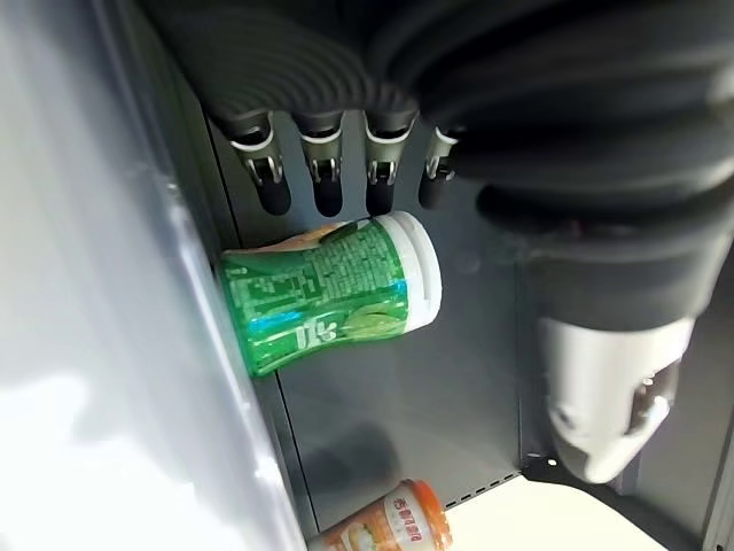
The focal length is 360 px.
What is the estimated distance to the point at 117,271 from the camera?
8.1cm

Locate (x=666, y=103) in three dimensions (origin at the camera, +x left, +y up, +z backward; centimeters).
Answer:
(-3.4, 2.2, -4.1)

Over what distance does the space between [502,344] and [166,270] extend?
1.221 ft

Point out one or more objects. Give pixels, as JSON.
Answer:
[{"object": "green bottle", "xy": [333, 305]}, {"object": "orange bottle", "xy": [391, 528]}]

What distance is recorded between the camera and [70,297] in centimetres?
5.6

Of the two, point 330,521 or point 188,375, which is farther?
point 330,521

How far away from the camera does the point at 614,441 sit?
0.084m

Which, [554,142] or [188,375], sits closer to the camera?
[554,142]

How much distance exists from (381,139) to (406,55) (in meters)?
0.071

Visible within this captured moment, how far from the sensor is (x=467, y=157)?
0.060m

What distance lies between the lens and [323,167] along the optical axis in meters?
0.155

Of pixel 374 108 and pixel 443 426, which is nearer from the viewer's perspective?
pixel 374 108

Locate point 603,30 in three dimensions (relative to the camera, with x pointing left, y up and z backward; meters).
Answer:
(-0.024, 0.028, -0.038)

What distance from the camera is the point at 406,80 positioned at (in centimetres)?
6.3

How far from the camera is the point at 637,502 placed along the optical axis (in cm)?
40.8

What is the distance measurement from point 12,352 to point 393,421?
35.9cm

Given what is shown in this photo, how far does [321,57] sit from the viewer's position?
0.063 metres
